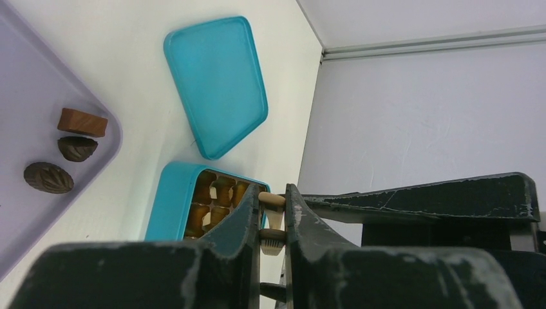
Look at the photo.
**Give me the difference in range between pixel 191,136 and pixel 143,32, the first being farther.**
about 7.6 cm

**Estimate the distance from the camera to pixel 514,44.**
about 64.8 cm

**how far between pixel 143,32 and pixel 480,174**
about 69.9 cm

**Let me know the depth of pixel 288,25.**
about 60.6 cm

**How far is pixel 514,44 located from pixel 288,25?**
about 53.3 cm

**Can you tell how far pixel 395,91 is from the camera?**
about 74.5 cm

**Tell me the distance from the viewpoint to pixel 413,165.**
about 67.9 cm

**Guess how far pixel 480,174 is from the lens.**
about 61.3 cm

